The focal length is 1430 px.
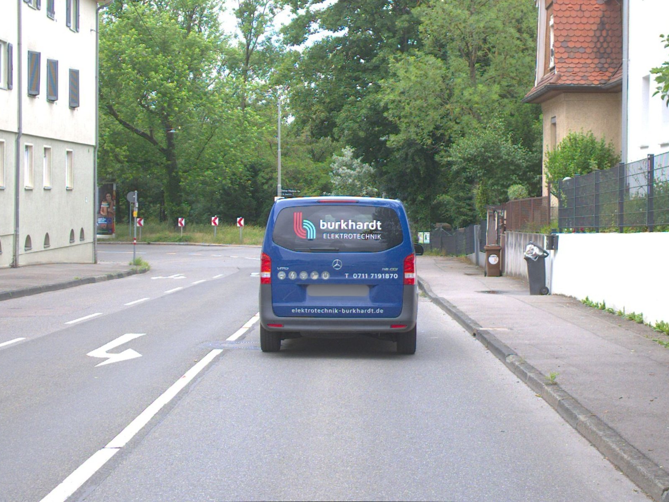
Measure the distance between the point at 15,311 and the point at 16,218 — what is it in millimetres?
18262

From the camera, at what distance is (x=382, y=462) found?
957 centimetres

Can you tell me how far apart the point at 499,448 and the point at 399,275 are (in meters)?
5.68

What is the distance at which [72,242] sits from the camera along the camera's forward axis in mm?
52009

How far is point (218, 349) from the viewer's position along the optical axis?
1763 cm

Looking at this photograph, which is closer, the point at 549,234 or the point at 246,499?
the point at 246,499

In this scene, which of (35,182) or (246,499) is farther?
(35,182)

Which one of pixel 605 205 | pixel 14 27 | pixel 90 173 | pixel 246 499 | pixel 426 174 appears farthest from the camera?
pixel 426 174

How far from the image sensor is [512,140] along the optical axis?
45832 millimetres

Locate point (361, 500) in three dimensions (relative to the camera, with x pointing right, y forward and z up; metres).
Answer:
(0.15, 8.24, -1.42)

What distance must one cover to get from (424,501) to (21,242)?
1480 inches

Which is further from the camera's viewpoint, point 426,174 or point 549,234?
point 426,174

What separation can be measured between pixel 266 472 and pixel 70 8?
144 feet

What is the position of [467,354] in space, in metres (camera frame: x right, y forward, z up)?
(1.62, 17.52, -1.25)

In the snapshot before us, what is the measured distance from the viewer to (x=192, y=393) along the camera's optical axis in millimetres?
13081

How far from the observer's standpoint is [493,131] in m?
47.8

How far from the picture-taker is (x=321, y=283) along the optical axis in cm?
1594

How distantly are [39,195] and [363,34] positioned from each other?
20790mm

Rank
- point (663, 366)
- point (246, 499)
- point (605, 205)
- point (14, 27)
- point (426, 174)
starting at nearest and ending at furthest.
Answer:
point (246, 499) < point (663, 366) < point (605, 205) < point (14, 27) < point (426, 174)

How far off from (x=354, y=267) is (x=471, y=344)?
3.71m

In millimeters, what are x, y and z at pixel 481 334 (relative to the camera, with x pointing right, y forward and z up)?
(2093, 20366, -1180)

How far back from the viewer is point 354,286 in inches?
626

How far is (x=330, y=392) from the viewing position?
13.4 metres
